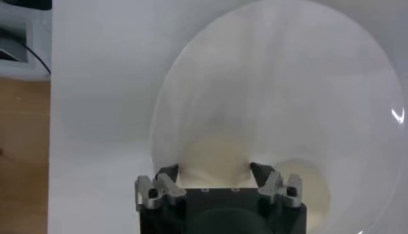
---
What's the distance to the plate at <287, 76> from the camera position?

From the viewpoint of this photo, the plate at <287, 76> is 24.9 centimeters away.

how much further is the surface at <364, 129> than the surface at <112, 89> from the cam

The extra depth of the surface at <364, 129> over the surface at <112, 89> is 4.3 centimeters.

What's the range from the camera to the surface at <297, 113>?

The surface at <297, 113> is at a depth of 25.6 centimeters.

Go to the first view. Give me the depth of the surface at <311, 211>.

From where the picture was taken, the surface at <311, 211> is about 26.9 centimeters away.

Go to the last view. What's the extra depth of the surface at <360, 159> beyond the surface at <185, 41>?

The surface at <360, 159> is farther from the camera than the surface at <185, 41> by 3.9 centimeters.

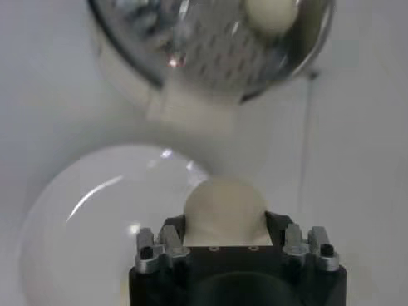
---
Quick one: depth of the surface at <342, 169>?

The picture puts the surface at <342, 169> at a depth of 49.3 centimeters.

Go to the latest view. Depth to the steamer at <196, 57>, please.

Measured from the camera, the steamer at <196, 57> is 34.3 centimeters away.

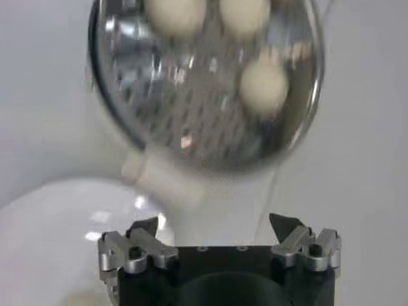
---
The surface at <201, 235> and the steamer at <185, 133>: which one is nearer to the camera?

Of the surface at <201, 235> and the steamer at <185, 133>, the one in front from the camera's view is the steamer at <185, 133>.

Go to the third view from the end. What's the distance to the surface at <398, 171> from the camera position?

Along the camera's viewing axis, the surface at <398, 171> is 28.2 centimeters out.

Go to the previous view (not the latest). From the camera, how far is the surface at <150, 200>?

The depth of the surface at <150, 200> is 45.0 centimeters.

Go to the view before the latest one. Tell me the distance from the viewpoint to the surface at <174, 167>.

From where the picture was taken, the surface at <174, 167> is about 46.2 centimeters away.

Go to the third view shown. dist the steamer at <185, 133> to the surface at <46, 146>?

The straight-line distance between the steamer at <185, 133> and the surface at <46, 146> is 21.7 centimeters.

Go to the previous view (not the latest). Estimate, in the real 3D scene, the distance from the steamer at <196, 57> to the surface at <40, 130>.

The vector from the steamer at <196, 57> to the surface at <40, 130> has a length of 24.8 centimeters.

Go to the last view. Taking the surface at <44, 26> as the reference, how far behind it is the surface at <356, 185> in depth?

Depth-wise, the surface at <356, 185> exceeds the surface at <44, 26> by 13.7 centimeters.

